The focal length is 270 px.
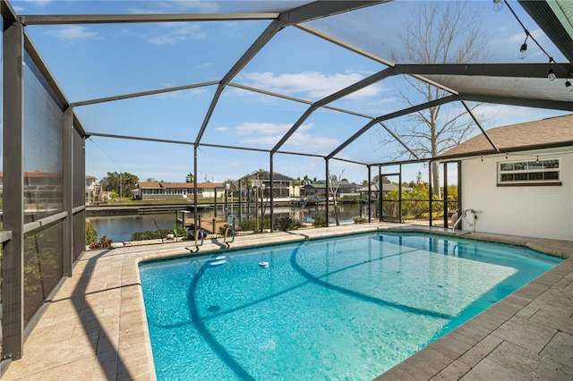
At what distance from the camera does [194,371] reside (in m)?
2.95

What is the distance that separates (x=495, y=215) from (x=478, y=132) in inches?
205

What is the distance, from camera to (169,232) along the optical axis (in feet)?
30.9

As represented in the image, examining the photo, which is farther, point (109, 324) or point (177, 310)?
point (177, 310)

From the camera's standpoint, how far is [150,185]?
41.6 m

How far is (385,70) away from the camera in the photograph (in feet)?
18.4

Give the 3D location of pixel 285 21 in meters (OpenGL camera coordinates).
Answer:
(-0.02, 2.46, -3.91)

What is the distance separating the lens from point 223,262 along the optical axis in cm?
702

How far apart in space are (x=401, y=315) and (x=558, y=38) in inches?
153

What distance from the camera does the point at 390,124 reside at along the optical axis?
966 cm

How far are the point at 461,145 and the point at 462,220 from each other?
300 cm

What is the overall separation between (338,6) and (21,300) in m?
4.66

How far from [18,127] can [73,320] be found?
2327 millimetres

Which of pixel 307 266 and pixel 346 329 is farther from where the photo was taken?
pixel 307 266

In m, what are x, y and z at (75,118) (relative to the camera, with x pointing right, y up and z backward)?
(-4.30, 1.47, -5.49)

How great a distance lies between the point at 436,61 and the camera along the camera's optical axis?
4988 mm

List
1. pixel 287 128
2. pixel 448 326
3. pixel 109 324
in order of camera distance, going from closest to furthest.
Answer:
1. pixel 109 324
2. pixel 448 326
3. pixel 287 128

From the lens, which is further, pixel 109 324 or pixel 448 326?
pixel 448 326

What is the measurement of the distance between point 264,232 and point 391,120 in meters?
5.97

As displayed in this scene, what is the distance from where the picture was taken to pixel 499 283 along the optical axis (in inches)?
213

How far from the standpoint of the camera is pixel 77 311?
354 cm

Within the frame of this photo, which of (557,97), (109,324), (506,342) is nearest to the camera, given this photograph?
(506,342)

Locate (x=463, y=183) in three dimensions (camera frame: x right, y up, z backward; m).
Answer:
(6.81, 0.26, -10.36)
